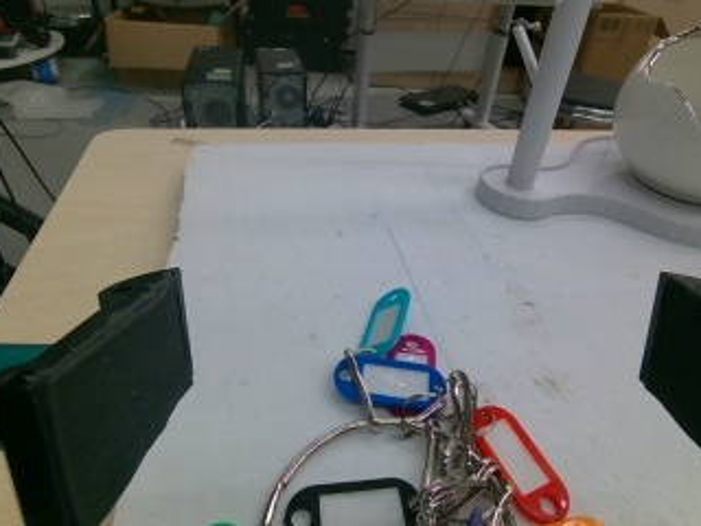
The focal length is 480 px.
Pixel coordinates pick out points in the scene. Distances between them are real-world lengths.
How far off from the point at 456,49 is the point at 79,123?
1657mm

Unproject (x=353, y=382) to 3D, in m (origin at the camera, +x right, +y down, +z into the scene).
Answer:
(0.002, 0.050, 0.201)

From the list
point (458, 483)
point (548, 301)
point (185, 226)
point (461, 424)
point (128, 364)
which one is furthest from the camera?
point (185, 226)

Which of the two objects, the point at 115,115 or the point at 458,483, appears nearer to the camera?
the point at 458,483

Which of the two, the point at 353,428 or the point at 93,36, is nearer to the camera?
the point at 353,428

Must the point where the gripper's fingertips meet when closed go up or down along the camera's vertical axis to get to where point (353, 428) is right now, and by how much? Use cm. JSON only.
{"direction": "down", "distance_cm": 5.9}

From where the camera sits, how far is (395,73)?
2.430 m

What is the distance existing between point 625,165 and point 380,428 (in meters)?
0.326

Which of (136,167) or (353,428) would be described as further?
(136,167)

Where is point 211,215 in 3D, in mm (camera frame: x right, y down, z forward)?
(-89, -30, 310)

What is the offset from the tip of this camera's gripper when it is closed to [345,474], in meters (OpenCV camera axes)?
(-0.016, 0.071, 0.063)

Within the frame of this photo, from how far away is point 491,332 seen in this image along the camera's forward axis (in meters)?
0.242

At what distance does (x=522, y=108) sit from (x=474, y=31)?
505mm

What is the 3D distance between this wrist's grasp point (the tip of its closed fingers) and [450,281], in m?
0.164

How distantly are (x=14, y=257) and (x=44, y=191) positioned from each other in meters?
0.376

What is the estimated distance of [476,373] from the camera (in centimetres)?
21.9

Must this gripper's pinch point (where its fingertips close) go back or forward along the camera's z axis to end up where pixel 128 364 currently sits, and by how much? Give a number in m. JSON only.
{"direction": "back", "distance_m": 0.038}

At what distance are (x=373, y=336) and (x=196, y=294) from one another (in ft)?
0.313

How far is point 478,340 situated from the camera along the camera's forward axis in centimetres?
23.6

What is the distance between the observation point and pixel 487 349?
9.15 inches

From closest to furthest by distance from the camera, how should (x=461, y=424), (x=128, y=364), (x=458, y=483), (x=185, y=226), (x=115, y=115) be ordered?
(x=128, y=364), (x=458, y=483), (x=461, y=424), (x=185, y=226), (x=115, y=115)

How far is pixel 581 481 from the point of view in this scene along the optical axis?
0.180 metres

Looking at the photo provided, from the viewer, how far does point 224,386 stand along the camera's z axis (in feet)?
0.674

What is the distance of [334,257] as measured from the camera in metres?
0.283

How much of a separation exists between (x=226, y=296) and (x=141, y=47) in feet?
7.726

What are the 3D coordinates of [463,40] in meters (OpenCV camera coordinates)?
(0.521, -1.025, 2.166)

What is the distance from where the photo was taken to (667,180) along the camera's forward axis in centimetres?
33.1
